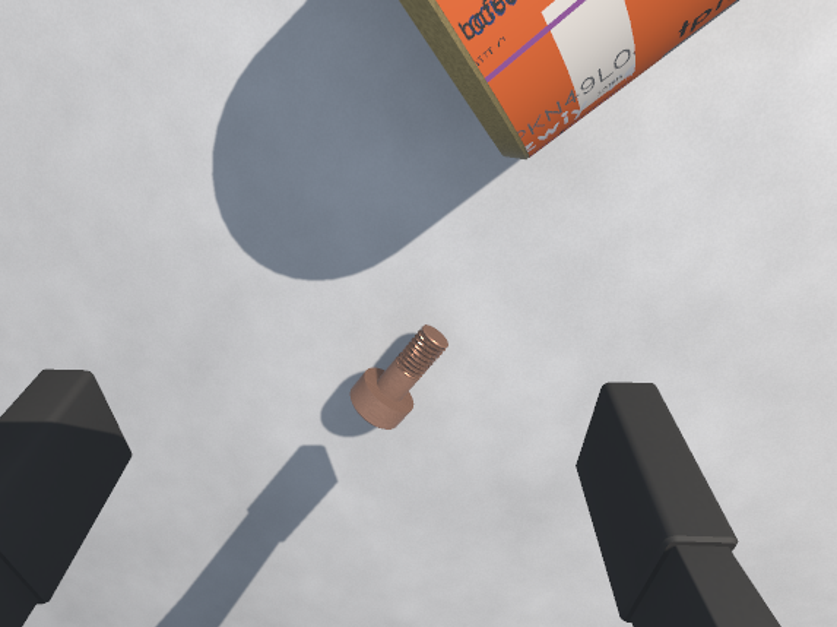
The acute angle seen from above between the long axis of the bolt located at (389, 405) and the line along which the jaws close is 54°.
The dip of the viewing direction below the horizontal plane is 69°.
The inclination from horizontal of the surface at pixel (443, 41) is 46°.
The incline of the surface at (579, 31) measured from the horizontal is 37°.
